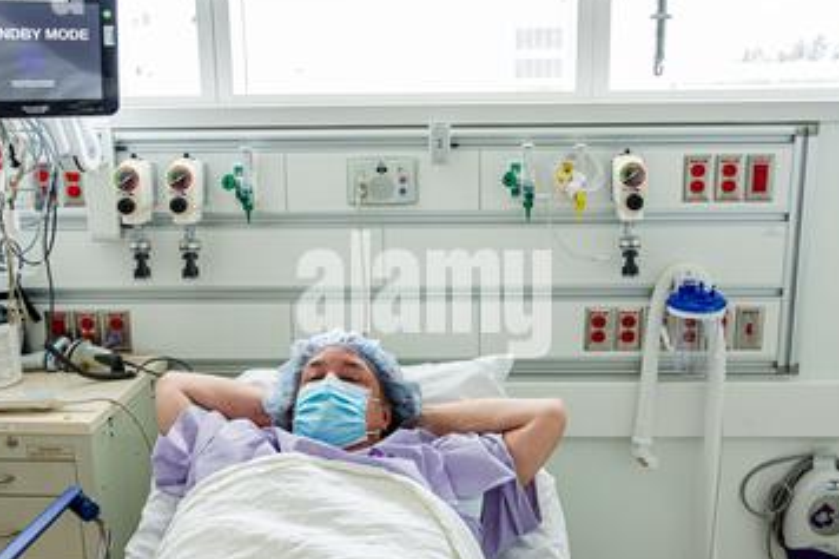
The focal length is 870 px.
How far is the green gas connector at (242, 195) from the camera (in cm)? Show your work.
Opposite edges: (222, 176), (252, 217)
Actual size ≈ 11.8 cm
Apparent size = √((252 − 222)² + (217 − 176)²) = 51 px
Depth = focal length × actual size ÷ apparent size = 870 × 11.8 ÷ 51 = 201.3 cm
